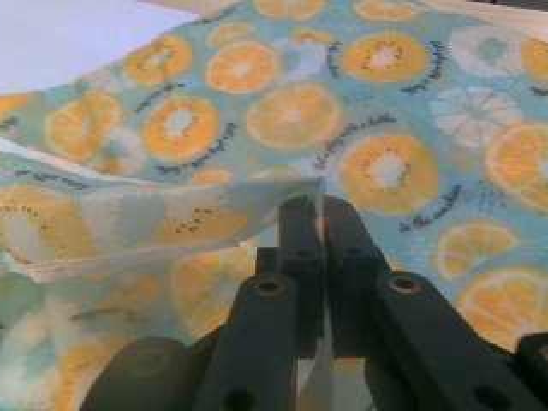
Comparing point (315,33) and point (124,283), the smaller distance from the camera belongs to point (124,283).
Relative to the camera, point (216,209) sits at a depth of 15.0 centimeters.
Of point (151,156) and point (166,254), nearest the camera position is point (166,254).
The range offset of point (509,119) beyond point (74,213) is 2.5 centimeters.
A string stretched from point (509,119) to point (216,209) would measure 14.8 centimeters.
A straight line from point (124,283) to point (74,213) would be 3.5 centimeters long.
